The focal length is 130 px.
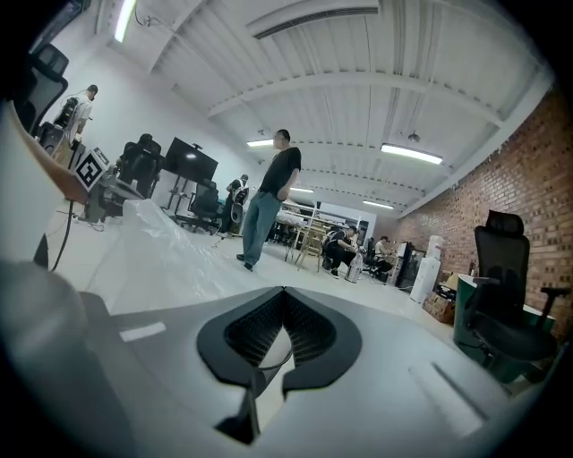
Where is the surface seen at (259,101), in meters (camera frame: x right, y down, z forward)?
(-0.545, -2.546, 2.196)

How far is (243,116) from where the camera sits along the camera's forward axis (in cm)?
275.2

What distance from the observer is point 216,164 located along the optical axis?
10.045ft

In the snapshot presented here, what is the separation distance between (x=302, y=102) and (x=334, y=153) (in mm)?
1652

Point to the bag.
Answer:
(158,247)

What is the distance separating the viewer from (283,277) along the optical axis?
1.626 meters

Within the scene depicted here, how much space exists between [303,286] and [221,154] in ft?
12.976

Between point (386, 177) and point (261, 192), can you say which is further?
point (386, 177)

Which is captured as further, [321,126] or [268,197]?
[321,126]

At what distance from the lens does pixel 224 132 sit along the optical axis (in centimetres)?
328.8

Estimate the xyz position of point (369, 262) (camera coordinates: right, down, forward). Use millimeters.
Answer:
(2466, 1122, 3543)

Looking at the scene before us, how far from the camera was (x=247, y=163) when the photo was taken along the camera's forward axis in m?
4.379

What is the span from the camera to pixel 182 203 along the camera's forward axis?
279.4 centimetres

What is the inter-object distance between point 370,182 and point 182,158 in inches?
200.89

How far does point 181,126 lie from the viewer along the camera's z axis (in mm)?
2253

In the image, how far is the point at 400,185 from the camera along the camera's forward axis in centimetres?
330.9

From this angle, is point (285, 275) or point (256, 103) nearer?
point (285, 275)

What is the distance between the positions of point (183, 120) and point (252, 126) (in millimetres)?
1742
